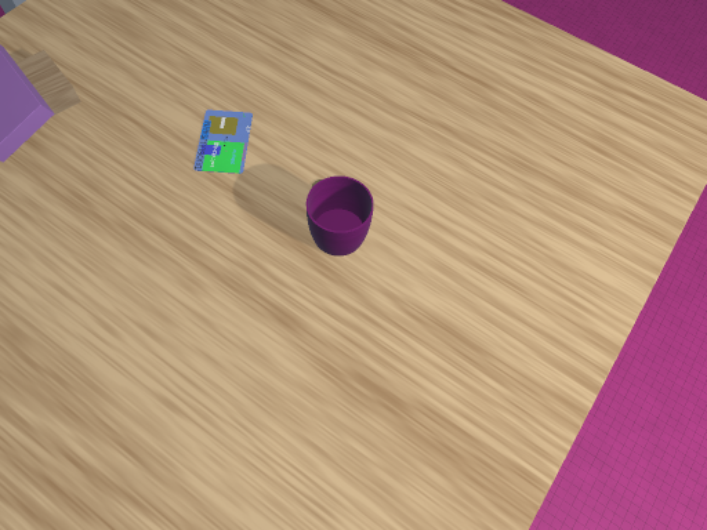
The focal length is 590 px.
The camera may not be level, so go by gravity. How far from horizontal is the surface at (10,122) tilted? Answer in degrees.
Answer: 22°.
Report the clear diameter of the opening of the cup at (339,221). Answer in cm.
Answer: 6.1 cm.
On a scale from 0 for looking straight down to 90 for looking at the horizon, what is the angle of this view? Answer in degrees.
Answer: 27°.
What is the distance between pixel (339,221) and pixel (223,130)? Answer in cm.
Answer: 17.9 cm.
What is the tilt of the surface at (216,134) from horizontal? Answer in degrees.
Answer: 0°.
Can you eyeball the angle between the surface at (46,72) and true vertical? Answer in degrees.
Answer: 90°.
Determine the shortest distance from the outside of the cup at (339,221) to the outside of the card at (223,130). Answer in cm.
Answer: 10.0 cm.
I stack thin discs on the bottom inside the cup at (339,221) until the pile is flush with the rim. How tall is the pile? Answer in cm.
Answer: 5.1 cm.
